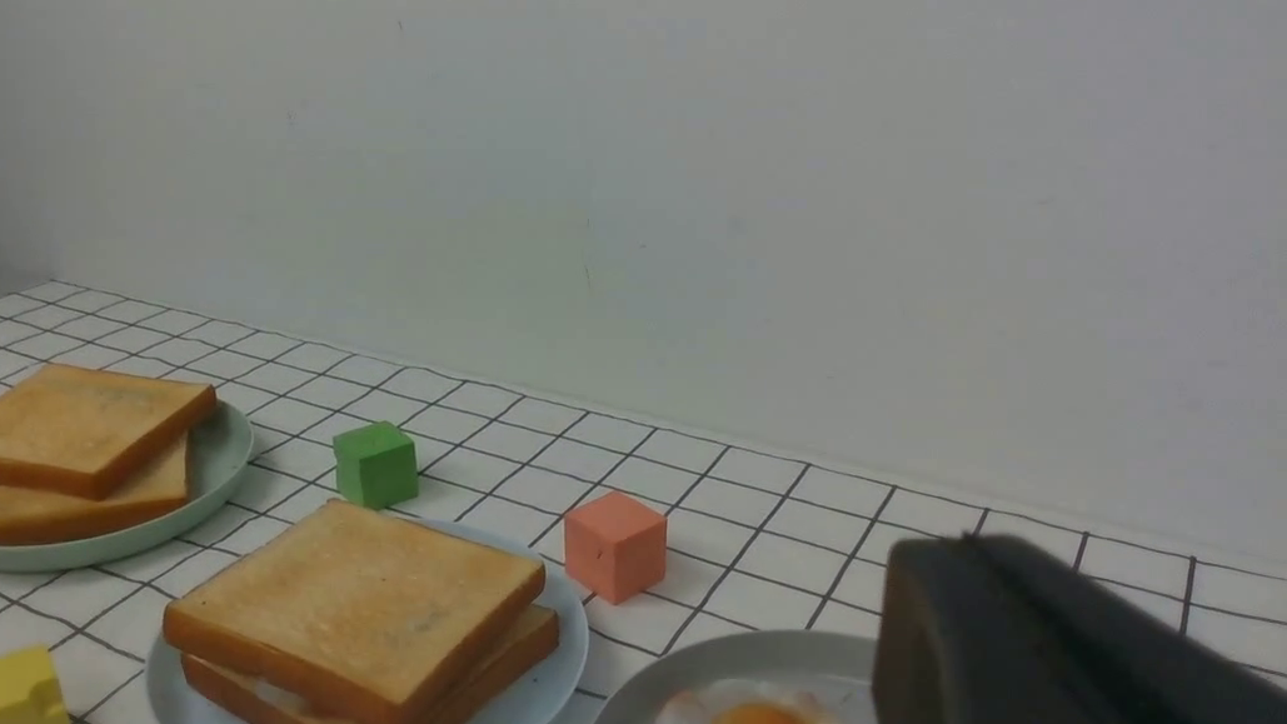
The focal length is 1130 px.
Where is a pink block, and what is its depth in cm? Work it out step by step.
Location: (612, 527)
Edge pixels: (615, 492), (615, 603)
Size in the image = 603 - 492 = 111 px
Real size ≈ 5.4 cm
Distance from the camera = focal length · real size / size in the image = 1130 · 5.4 / 111 = 55.0 cm
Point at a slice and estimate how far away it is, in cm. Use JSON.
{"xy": [362, 612], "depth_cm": 46.2}
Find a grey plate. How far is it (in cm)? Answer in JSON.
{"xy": [817, 662], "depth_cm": 47.9}
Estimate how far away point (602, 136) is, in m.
0.666
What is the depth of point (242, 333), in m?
0.867
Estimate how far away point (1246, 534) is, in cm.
54.8
